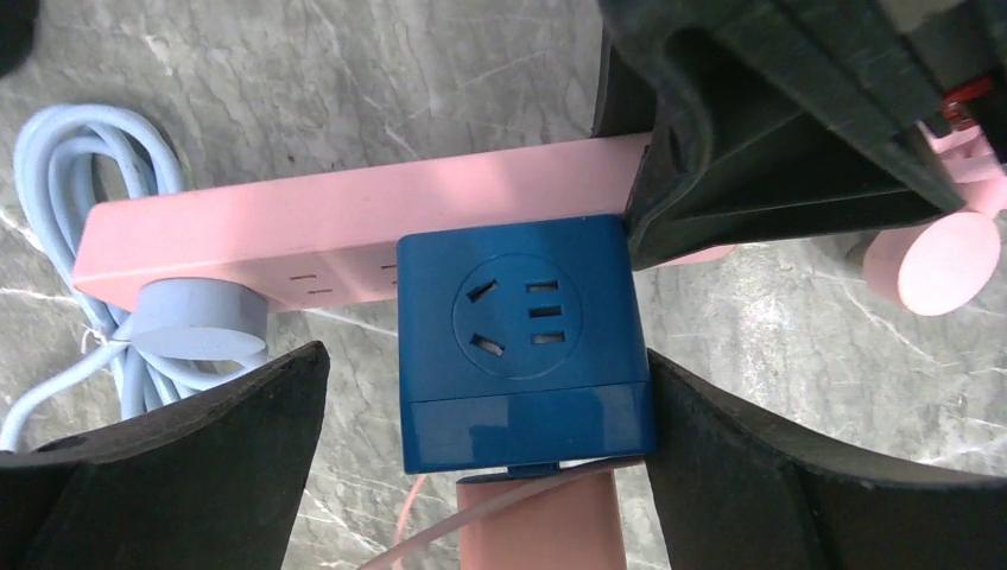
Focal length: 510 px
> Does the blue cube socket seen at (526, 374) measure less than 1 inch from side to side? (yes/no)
No
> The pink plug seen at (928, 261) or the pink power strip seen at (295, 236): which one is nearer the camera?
That would be the pink power strip.
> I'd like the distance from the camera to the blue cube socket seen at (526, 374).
The depth is 4.6 inches.
